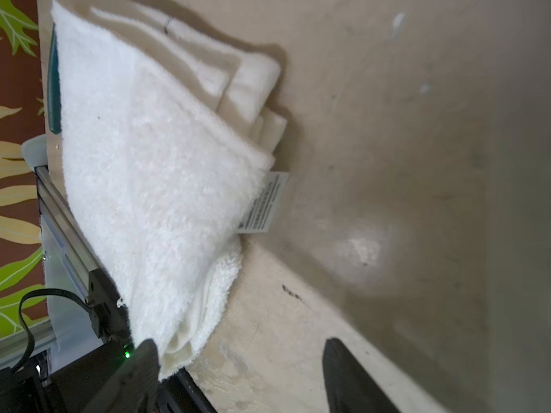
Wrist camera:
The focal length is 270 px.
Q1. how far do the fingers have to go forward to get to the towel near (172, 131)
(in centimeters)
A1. ~5.1 cm

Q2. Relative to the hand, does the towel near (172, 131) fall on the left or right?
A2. left

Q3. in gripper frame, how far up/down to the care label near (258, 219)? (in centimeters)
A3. up: 2.6 cm

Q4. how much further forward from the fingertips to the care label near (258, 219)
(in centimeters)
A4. ~4.2 cm

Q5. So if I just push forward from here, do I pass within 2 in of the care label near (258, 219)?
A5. yes

